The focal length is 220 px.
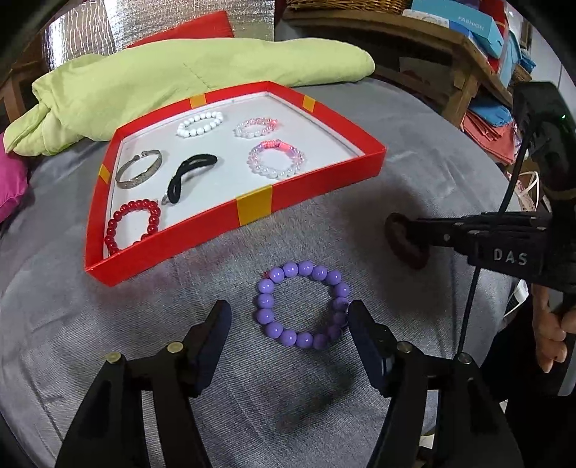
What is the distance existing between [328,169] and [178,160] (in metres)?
0.160

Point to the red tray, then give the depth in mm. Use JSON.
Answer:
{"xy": [251, 208], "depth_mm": 150}

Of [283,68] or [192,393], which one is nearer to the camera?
[192,393]

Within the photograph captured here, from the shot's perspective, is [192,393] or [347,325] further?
[347,325]

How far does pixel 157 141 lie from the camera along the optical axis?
0.235m

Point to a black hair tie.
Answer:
(179, 174)

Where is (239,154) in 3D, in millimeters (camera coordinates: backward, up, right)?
(-205, 92, -48)

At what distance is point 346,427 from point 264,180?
0.193 meters

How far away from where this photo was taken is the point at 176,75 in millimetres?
260

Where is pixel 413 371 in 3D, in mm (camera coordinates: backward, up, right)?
(-59, -44, 44)

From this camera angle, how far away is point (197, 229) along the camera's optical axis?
13.8cm

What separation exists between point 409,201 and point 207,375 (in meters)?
0.204

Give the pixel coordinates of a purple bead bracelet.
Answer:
[303, 304]

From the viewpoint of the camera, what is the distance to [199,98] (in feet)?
0.889

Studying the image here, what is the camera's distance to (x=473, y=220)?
0.123m

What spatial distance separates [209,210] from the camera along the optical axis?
13.2 centimetres

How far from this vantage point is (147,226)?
0.491 feet

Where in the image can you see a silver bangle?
(139,168)

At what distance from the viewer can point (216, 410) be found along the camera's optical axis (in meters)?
0.096

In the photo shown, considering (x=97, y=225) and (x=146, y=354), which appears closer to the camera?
(x=146, y=354)

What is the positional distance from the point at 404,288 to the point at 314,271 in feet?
0.215
